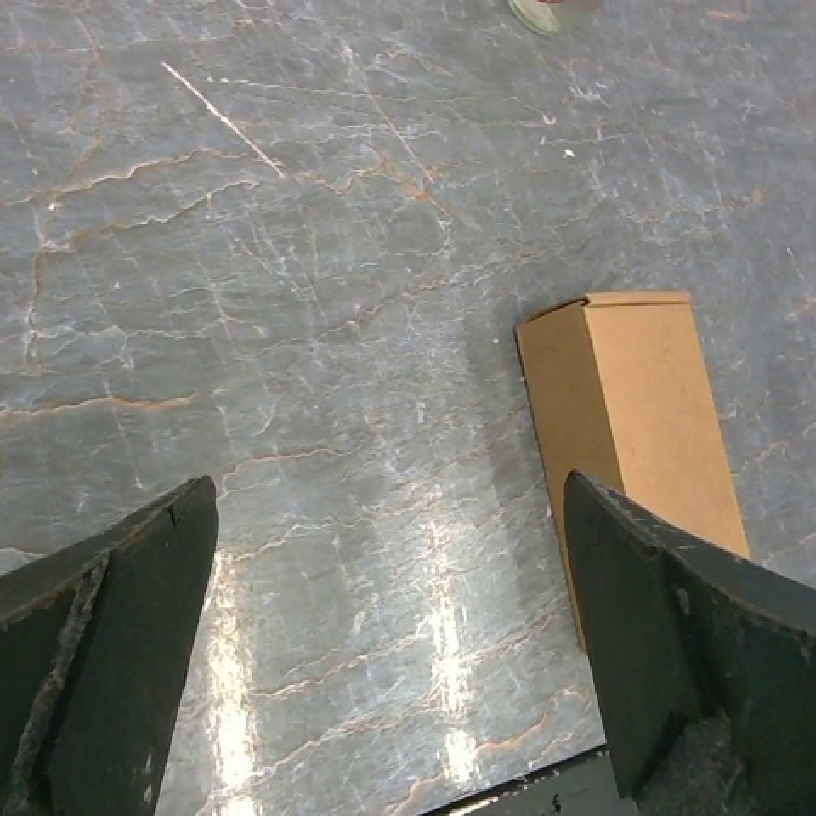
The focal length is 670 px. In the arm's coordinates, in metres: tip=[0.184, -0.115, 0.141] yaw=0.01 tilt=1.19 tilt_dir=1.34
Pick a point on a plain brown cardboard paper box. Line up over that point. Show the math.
Plain brown cardboard paper box: at (623, 412)
Where the gripper would land: (210, 534)
Gap right in the image ≈ 0.185 m
Gap up in the image ≈ 0.062 m
Image right, in the arm's axes = (cos(yaw), sin(yaw)) = (cos(0.01), sin(0.01)) = (1.000, 0.010)
Image up, in the arm's axes = (-sin(yaw), cos(yaw)) = (-0.010, 1.000)
Move = gap right × image right + gap up × image up = 0.185 × (1.000, 0.010) + 0.062 × (-0.010, 1.000) = (0.184, 0.064) m
Goal = tip + move = (0.184, -0.115) + (0.184, 0.064) = (0.368, -0.051) m
Length of the move = √(0.184² + 0.064²) = 0.195 m
Lined up already (within 0.02 m)? 0.195 ≥ 0.02, so no
